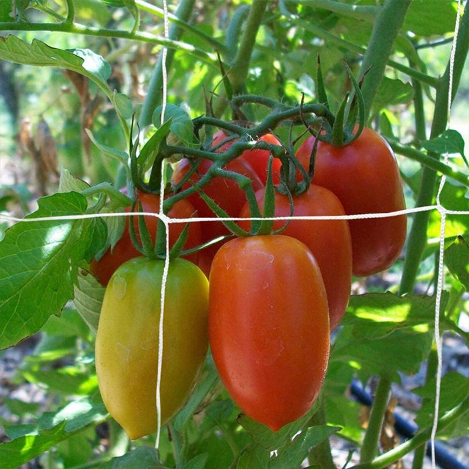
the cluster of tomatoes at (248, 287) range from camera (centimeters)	39.0
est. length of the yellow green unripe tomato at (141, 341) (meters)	0.071
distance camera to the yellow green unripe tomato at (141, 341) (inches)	15.8
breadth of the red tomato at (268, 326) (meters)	0.046
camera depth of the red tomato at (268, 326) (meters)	0.387
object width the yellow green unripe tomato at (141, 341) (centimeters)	4.3
